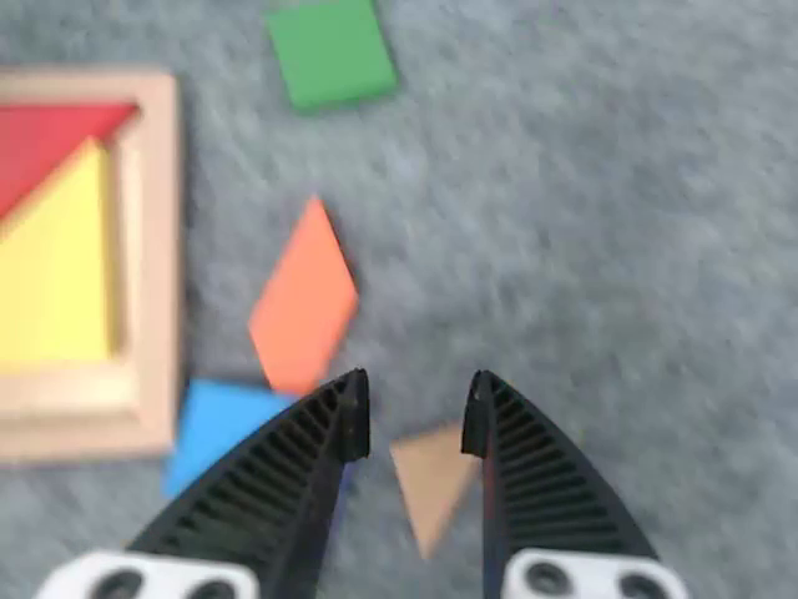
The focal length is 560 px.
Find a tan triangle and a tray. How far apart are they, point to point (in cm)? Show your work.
Tan triangle: at (429, 484), depth ≈ 17.0 cm
Tray: at (155, 250), depth ≈ 17.3 cm
Offset across the image ≈ 11.0 cm
Depth offset = 17.3 - 17.0 = 0.3 cm
Distance = sqrt(offset across the image^2 + depth offset^2) = sqrt(11.0^2 + 0.3^2) = 11.0 cm
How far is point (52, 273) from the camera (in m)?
0.173
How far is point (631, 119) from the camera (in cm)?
20.3
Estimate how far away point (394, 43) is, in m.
0.200
